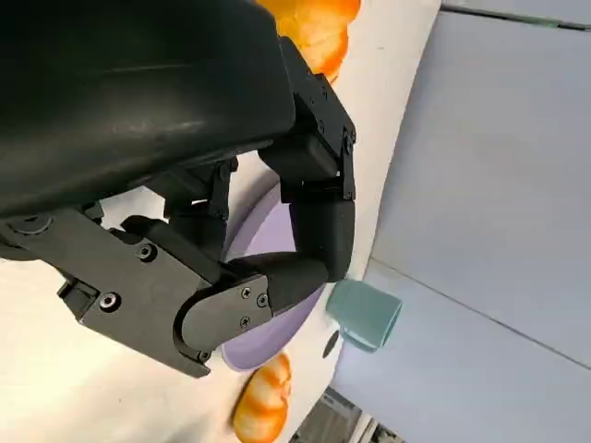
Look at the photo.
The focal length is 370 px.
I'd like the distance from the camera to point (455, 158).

roughly 481 millimetres

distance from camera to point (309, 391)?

roughly 603 millimetres

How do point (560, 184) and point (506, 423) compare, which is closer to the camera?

point (560, 184)

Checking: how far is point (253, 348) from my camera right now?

roughly 328 millimetres

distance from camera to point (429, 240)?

roughly 535 millimetres

